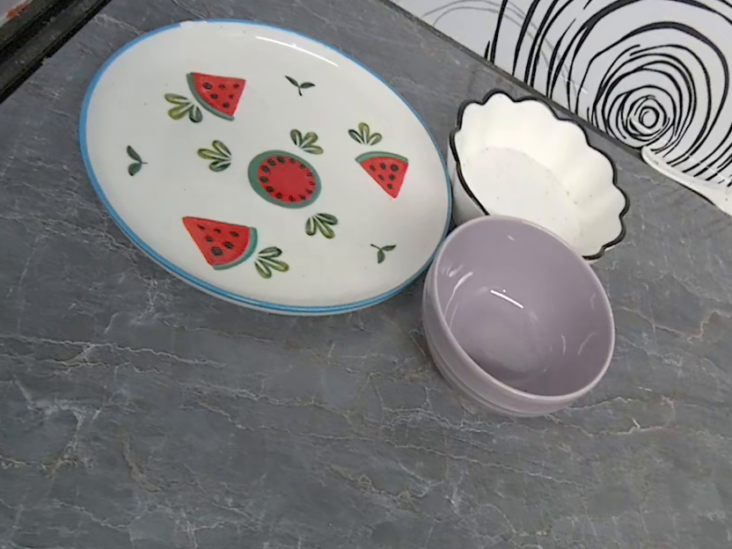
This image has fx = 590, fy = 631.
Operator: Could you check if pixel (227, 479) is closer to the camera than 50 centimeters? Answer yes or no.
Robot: yes
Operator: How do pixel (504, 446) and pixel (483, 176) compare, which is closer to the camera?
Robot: pixel (504, 446)
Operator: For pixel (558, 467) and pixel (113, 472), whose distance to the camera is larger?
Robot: pixel (558, 467)
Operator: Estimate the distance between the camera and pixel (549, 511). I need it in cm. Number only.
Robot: 32.4
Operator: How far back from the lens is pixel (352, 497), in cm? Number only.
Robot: 30.8
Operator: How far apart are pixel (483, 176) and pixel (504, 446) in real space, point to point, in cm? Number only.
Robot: 19.7
